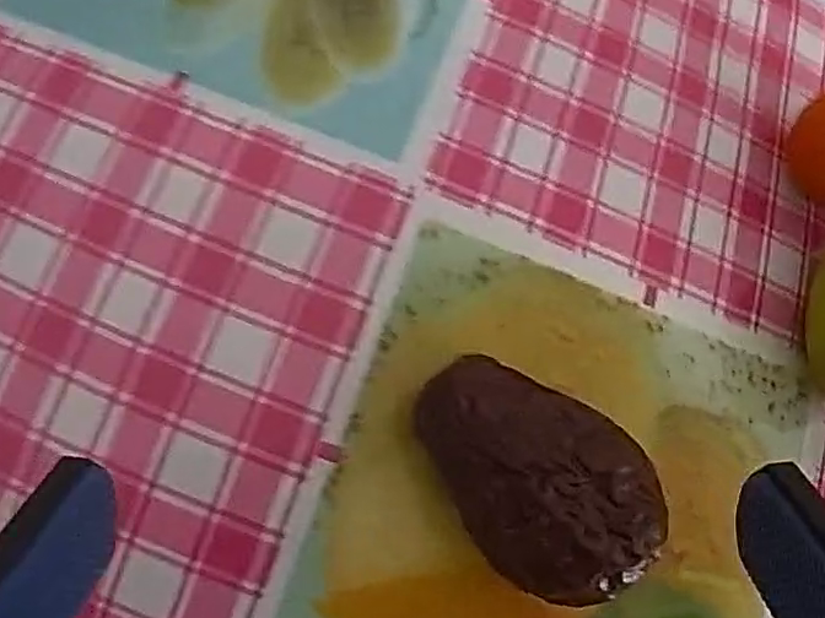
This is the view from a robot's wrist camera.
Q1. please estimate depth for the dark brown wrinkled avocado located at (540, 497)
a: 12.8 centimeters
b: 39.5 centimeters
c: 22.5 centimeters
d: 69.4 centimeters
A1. a: 12.8 centimeters

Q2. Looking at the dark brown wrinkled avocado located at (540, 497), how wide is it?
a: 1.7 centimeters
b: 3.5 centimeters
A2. b: 3.5 centimeters

